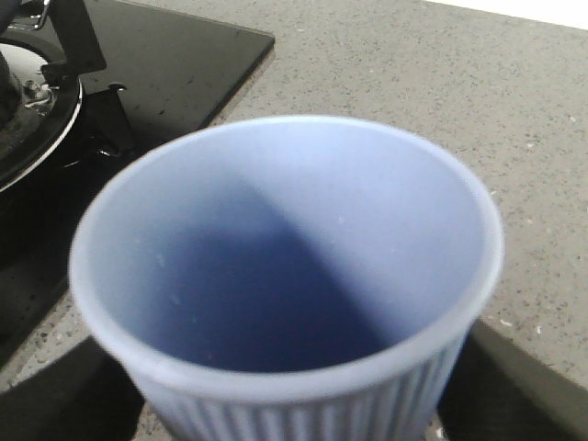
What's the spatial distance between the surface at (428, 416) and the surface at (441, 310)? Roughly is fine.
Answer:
That's roughly 2 cm.
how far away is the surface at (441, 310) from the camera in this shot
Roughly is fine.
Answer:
It's 9 cm away.
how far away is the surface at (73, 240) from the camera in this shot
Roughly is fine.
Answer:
Roughly 21 cm.
